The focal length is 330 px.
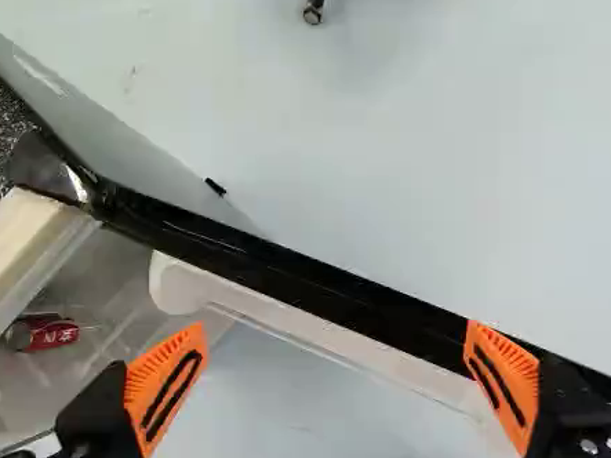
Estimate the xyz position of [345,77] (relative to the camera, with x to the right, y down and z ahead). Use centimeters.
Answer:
(14.1, -51.4, 116.8)

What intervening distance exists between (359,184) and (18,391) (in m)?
0.934

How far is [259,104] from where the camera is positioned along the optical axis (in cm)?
120.4

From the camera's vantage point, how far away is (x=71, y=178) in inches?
11.35

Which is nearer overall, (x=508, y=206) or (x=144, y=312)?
(x=144, y=312)

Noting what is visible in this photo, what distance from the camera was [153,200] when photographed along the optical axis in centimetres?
30.0

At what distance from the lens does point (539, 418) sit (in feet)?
0.336

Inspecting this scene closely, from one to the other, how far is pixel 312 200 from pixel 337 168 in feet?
0.440

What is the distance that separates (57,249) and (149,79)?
1.184 meters

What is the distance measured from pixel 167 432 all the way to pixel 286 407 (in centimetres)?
38.6

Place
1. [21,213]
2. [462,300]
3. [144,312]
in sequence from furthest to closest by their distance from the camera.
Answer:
[462,300], [144,312], [21,213]

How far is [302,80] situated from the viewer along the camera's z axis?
1.193m

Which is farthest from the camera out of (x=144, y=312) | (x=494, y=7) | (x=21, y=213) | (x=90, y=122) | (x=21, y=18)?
(x=21, y=18)

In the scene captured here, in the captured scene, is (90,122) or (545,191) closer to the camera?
(90,122)

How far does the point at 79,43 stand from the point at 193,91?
0.532 metres

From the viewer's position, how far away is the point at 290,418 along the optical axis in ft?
3.182

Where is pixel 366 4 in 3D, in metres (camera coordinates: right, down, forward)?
(0.218, -0.787, 1.210)

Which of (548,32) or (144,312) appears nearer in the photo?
(144,312)

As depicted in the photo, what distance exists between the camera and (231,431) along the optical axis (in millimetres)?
992

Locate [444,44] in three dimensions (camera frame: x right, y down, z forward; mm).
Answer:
(475, -624, 1131)

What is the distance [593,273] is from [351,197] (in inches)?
30.65

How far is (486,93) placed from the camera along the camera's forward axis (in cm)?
107.3

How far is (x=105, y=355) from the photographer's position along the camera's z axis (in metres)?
0.709
